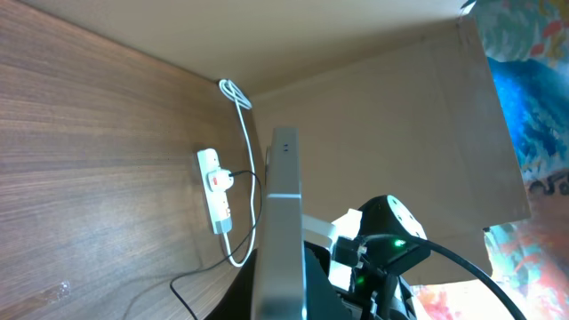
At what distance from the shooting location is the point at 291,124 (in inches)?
41.52

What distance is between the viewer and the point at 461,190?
903mm

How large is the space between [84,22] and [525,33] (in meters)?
2.857

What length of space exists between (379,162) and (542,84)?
6.843 ft

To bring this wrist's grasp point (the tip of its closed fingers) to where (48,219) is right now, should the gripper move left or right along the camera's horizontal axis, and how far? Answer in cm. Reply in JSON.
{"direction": "left", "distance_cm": 29.3}

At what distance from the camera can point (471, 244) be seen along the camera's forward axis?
0.905m

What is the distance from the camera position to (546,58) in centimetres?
213.7

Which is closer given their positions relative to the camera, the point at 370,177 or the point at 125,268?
the point at 125,268

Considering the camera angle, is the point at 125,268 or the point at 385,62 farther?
the point at 385,62

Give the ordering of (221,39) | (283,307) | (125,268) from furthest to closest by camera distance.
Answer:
(221,39) > (125,268) > (283,307)

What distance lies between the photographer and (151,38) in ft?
1.816

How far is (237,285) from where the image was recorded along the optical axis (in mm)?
67

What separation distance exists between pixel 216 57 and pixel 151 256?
47.8 centimetres

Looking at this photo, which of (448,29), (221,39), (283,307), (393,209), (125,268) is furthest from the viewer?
(448,29)

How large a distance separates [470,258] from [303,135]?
2.212 ft

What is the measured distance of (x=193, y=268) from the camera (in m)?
0.579

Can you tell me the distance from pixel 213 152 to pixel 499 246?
2.518 metres

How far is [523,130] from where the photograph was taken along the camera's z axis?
218.6 cm

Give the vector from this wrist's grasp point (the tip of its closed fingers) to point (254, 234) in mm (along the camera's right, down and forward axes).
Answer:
(-89, 185, 760)

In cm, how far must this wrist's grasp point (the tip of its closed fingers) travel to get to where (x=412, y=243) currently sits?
20.6

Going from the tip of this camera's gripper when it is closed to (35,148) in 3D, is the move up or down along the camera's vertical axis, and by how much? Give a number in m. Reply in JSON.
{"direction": "up", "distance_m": 0.048}

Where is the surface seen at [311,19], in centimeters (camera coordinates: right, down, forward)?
(5.9, -31.7, 64.2)

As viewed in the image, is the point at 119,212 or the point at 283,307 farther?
the point at 119,212

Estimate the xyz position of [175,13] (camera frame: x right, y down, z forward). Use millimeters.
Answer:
(-191, -256, 498)

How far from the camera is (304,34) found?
27.81 inches

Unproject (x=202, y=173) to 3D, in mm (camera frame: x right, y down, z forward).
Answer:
(-196, 31, 683)

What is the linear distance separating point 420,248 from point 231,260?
53.8 cm
